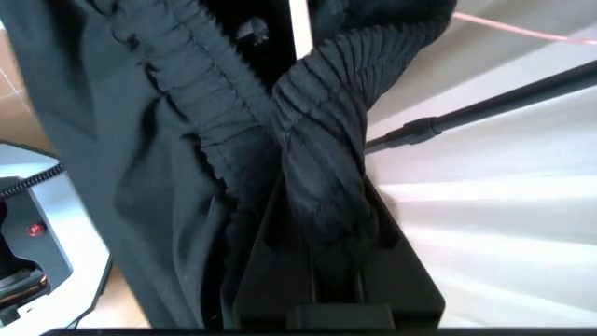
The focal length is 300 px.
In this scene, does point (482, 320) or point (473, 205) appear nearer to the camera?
point (473, 205)

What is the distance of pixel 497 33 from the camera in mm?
523

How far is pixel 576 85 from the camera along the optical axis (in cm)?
25.0

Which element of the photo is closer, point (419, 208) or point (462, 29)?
point (462, 29)

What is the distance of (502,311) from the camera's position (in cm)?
90.6

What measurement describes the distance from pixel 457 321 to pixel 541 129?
2.971ft

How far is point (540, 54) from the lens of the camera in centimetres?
46.4

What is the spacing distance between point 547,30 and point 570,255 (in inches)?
18.31

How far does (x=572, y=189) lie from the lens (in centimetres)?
55.1

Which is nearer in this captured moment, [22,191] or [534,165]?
[534,165]

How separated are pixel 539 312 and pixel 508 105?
0.775 metres

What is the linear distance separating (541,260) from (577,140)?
0.331 meters

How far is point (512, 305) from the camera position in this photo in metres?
0.852

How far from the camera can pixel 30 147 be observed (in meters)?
0.719

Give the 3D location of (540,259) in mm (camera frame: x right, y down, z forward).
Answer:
(560, 211, 688)

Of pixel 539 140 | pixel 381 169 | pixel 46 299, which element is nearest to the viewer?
pixel 539 140

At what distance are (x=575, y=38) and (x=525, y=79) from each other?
9.2cm

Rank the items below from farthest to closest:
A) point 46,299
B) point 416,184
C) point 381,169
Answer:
point 381,169
point 416,184
point 46,299

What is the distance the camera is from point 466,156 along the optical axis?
2.381 feet

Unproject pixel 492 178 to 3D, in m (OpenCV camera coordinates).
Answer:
(0.438, 0.023, 0.671)

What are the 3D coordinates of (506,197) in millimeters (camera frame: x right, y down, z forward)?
(474, 66, 680)

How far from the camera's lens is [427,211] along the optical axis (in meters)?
0.948

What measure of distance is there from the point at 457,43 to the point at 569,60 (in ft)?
0.671
